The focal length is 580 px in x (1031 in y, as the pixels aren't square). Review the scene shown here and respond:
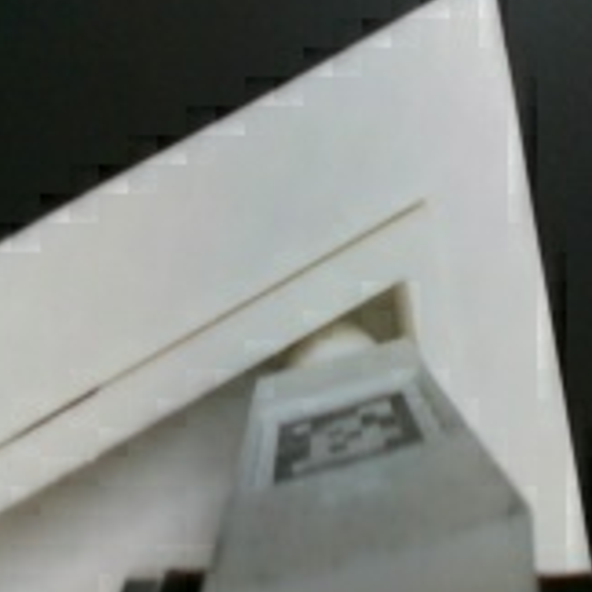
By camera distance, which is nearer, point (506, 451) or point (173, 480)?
point (506, 451)

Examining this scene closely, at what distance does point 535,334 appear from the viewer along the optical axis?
4.41 inches

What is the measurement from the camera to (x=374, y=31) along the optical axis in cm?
13.8

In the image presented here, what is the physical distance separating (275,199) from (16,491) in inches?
2.28

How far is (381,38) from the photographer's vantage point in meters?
0.109

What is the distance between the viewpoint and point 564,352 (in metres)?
0.141

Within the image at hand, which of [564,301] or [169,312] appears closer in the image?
[169,312]

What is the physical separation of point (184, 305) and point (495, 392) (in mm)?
62

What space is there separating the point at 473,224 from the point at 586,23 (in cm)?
5.4

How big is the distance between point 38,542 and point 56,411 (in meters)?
0.039

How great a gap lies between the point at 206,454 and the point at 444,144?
7.0cm

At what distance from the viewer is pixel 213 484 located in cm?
14.1

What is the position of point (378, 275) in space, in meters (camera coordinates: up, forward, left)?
(0.002, 0.111, -0.016)

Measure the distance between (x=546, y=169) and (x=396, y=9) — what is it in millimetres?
43

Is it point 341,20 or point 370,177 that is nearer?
point 370,177

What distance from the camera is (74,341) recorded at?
11.2 cm

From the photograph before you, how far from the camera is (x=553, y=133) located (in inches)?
5.45

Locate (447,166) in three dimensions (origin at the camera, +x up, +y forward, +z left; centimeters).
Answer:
(1.4, 11.0, -2.9)

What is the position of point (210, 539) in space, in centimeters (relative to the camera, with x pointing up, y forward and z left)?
(-3.3, 14.1, 2.1)

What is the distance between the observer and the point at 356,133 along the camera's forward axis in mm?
110

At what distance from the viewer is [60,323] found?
0.112 m
